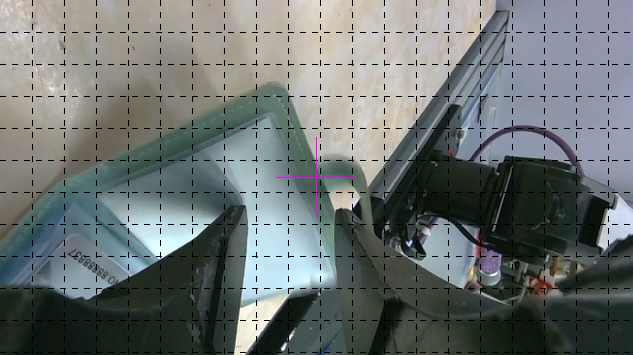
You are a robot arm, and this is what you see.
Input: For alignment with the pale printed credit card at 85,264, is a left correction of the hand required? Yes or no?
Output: Yes
